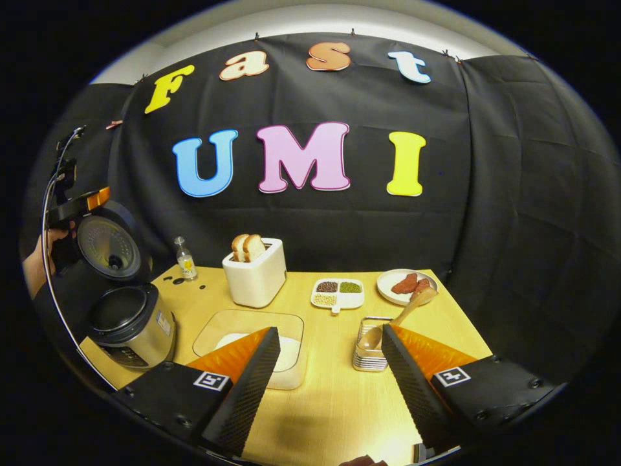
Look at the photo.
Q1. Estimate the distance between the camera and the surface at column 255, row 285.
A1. About 552 millimeters.

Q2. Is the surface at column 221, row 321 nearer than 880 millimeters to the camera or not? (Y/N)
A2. Y.

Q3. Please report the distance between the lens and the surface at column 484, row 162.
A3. About 662 millimeters.

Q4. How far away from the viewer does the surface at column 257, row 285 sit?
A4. About 556 millimeters.

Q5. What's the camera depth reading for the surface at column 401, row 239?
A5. About 837 millimeters.

